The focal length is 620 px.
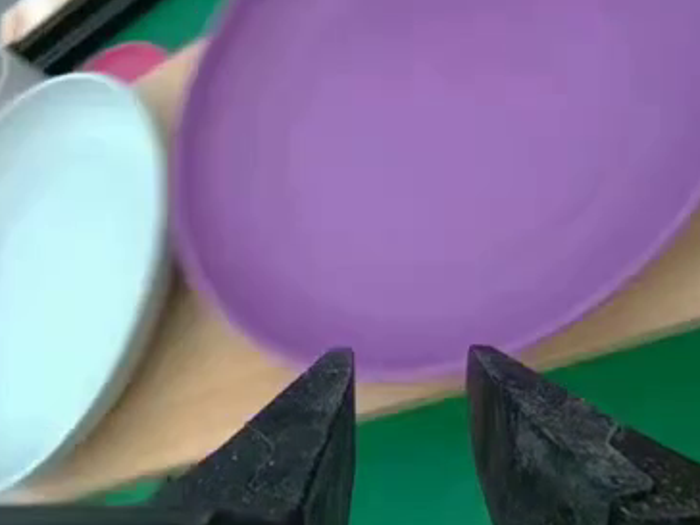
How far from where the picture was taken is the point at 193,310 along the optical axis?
24.5 cm

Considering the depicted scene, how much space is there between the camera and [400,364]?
178 millimetres

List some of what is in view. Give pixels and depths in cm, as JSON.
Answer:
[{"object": "purple plate", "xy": [485, 133], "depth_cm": 20.5}]

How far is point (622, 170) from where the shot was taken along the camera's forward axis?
7.01 inches

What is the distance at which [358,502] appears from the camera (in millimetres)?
346

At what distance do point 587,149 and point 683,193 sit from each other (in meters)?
0.032

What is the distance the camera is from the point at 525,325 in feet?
0.539

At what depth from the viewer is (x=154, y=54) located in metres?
0.594

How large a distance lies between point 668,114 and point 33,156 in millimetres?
292

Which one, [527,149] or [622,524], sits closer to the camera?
[622,524]

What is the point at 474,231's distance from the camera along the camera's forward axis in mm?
196

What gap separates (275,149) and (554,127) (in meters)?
0.110

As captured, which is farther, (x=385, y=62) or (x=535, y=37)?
(x=385, y=62)

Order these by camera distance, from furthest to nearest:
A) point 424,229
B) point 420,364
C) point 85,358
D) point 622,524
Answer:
point 85,358 → point 424,229 → point 420,364 → point 622,524

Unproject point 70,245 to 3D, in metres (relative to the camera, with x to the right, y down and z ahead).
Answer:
(-0.134, -0.008, 0.298)

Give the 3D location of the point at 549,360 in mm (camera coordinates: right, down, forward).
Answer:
(56, 27, 173)

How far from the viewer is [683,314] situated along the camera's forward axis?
15.9 centimetres

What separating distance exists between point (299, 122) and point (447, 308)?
104 millimetres
